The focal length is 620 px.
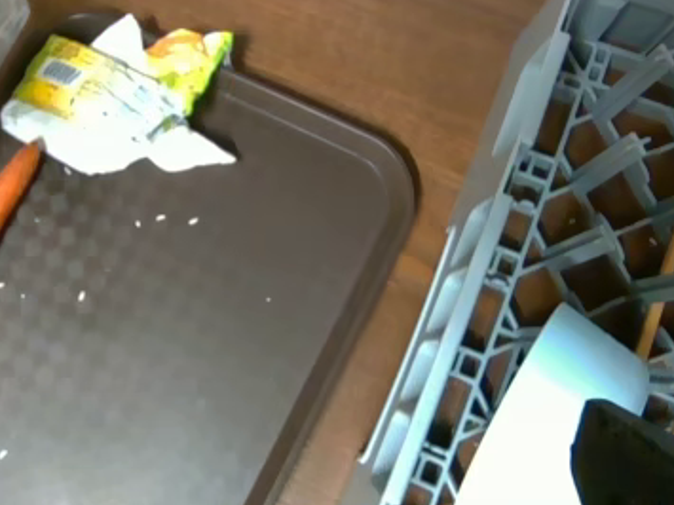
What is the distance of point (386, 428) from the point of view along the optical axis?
14.08 inches

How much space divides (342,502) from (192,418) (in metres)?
0.105

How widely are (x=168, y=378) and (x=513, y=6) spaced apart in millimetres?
351

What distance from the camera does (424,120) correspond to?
16.94 inches

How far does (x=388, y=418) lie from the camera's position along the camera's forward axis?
1.179 feet

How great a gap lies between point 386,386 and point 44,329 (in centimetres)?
22.7

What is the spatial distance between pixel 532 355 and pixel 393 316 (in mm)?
138

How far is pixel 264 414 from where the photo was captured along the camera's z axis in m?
0.390

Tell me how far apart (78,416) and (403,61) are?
326 millimetres

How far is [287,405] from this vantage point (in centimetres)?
39.2

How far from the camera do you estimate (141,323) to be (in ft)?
1.300

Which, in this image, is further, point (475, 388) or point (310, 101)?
point (310, 101)

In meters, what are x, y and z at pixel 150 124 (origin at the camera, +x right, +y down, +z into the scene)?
(-0.123, -0.085, 0.393)

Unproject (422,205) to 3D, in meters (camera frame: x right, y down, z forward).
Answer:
(0.055, -0.031, 0.420)

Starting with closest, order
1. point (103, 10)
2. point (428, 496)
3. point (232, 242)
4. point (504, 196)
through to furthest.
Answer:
1. point (504, 196)
2. point (428, 496)
3. point (232, 242)
4. point (103, 10)

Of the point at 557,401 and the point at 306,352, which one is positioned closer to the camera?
the point at 557,401

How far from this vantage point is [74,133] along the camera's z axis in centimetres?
39.4

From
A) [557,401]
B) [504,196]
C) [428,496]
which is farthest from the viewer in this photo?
[428,496]

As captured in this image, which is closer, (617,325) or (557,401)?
(557,401)

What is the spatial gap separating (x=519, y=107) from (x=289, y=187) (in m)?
0.151

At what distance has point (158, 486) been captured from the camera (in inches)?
14.97

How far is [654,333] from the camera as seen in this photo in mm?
388

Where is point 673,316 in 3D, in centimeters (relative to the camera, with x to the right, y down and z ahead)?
(20.4, 3.9, 40.5)
